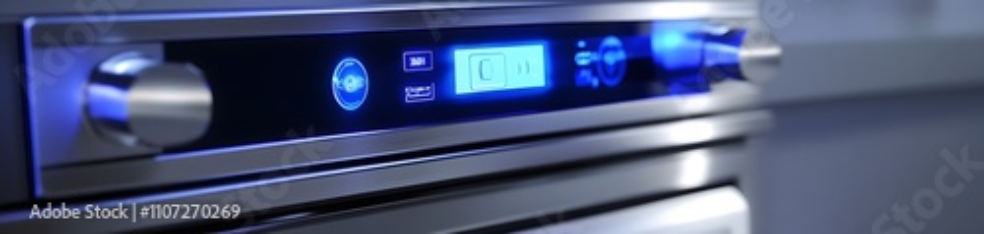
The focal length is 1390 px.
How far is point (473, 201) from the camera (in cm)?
83.1
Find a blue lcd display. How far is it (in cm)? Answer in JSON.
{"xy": [500, 67], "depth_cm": 81.2}
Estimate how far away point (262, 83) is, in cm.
71.1
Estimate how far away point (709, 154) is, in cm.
97.5
